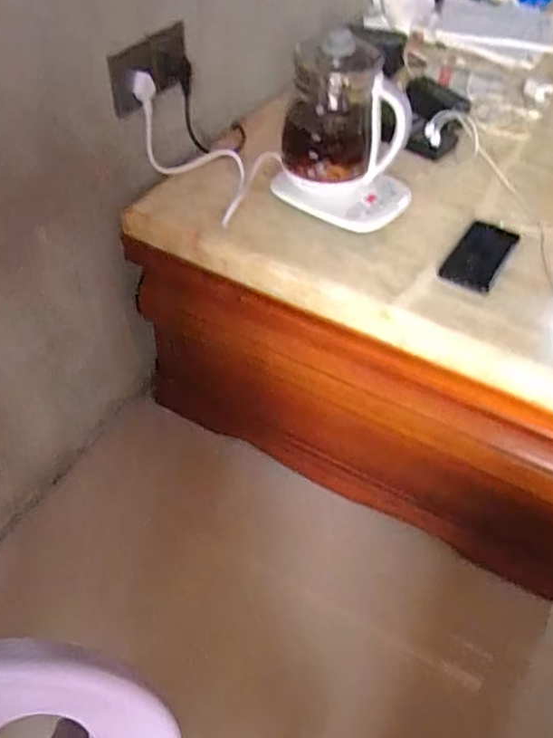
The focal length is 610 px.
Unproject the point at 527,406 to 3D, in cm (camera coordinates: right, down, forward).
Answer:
(33.0, 5.0, 81.1)

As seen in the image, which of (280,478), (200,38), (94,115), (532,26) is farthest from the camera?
(532,26)

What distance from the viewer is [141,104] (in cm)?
98.4

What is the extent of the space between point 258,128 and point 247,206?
259mm

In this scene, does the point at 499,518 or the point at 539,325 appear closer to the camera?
the point at 539,325

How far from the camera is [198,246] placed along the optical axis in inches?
38.30

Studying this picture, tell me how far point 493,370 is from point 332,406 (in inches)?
11.60

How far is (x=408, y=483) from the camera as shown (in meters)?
1.06

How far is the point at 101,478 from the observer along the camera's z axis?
4.286 feet

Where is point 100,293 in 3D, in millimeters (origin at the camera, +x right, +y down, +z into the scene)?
(-301, -127, 1054)

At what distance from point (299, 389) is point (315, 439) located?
0.11 meters

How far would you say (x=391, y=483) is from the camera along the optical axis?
1085mm

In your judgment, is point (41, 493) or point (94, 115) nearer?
point (94, 115)

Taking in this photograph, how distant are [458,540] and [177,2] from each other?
994mm

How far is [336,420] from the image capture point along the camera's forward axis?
41.18 inches

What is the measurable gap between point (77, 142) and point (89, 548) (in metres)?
0.80

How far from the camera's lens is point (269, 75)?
3.881 feet

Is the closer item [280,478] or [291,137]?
[291,137]

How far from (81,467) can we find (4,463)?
296mm

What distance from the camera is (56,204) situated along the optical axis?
3.000 ft

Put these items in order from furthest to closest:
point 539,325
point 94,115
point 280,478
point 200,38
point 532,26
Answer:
point 532,26, point 280,478, point 200,38, point 94,115, point 539,325

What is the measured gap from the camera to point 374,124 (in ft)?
3.01

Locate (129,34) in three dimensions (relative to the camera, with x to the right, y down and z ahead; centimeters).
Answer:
(-21.4, -48.3, 92.9)
